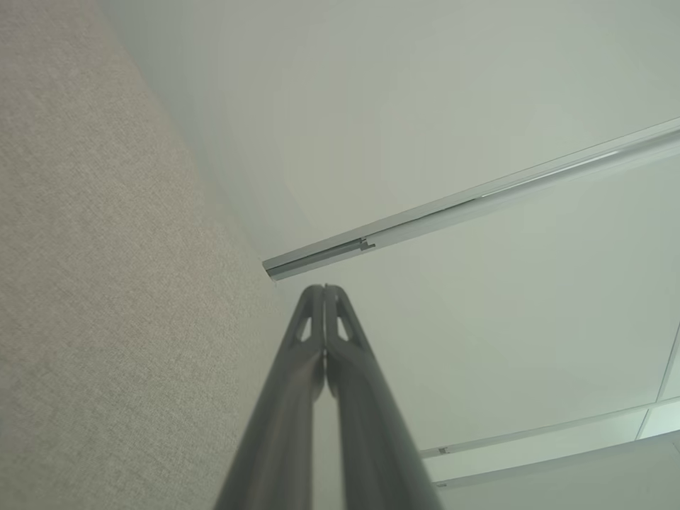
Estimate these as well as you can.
**Estimate the camera's range to the point at <215, 74>. Reply in plain English.**
60.3 centimeters or so.

**Tell me how far into the scene the point at <355, 247> sits, measured from the camera. Reply in plain English.**
Estimated at 82.5 centimeters.

**camera to the point at <397, 50> longer than camera to the point at <482, 308>? (Y/N)**
N

**What's the camera depth reading for the point at <672, 227>? Reply in plain English.**
Maybe 83.1 centimeters.

